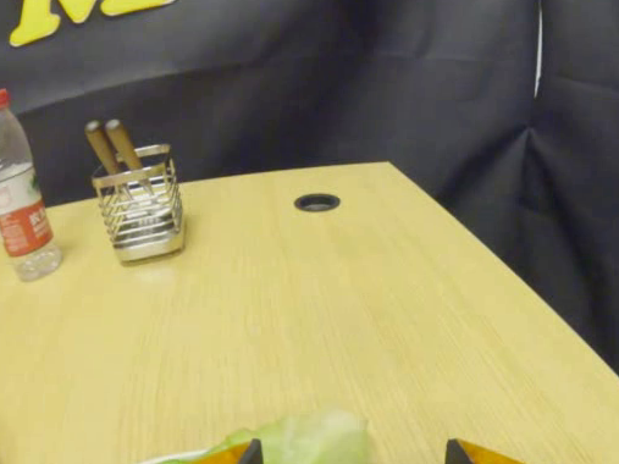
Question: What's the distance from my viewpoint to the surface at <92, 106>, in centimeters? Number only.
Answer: 62.7

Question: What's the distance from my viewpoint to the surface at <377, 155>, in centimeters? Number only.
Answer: 78.0

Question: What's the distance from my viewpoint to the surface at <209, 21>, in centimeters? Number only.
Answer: 60.8

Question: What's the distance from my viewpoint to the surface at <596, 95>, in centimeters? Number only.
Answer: 53.2

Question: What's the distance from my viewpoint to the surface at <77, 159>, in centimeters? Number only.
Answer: 66.1

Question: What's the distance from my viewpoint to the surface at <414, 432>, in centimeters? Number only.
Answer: 17.8

